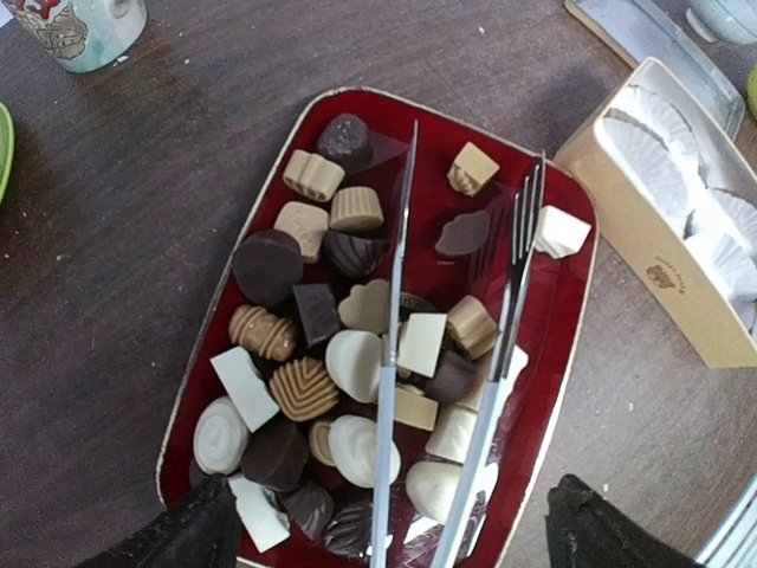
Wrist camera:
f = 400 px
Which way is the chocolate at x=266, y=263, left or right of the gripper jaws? Left
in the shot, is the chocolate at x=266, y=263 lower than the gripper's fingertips No
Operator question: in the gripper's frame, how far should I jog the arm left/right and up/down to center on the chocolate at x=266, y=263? Left: 5.4 centimeters; up: 3.2 centimeters
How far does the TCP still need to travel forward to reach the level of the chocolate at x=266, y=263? 9.1 centimeters
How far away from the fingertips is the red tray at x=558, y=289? 15.2 centimeters
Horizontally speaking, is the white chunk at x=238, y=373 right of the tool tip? No
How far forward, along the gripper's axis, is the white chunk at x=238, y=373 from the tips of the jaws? 6.8 centimeters
